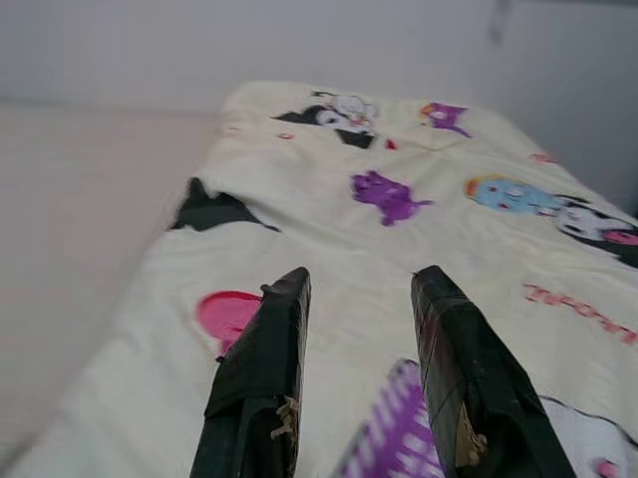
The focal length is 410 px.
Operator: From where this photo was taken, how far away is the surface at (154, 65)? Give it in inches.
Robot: 33.2 inches
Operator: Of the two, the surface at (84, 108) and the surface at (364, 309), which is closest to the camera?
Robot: The surface at (364, 309)
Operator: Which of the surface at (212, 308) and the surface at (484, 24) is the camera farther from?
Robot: The surface at (484, 24)
